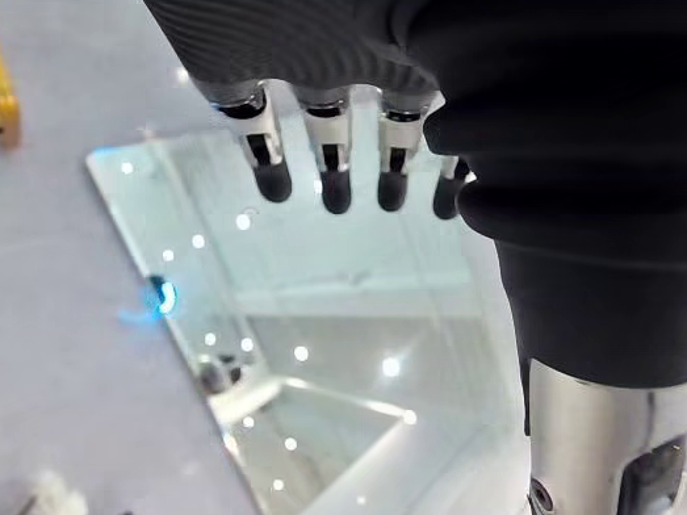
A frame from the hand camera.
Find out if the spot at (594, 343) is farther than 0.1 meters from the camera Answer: Nope
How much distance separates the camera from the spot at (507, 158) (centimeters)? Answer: 5.6 centimeters, roughly.
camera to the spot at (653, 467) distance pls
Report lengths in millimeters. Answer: 64 millimeters.
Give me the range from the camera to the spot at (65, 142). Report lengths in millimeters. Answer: About 464 millimeters from the camera.
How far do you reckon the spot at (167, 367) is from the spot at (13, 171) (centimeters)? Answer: About 25.8 centimeters.
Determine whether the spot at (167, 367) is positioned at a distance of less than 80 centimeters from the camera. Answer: Yep
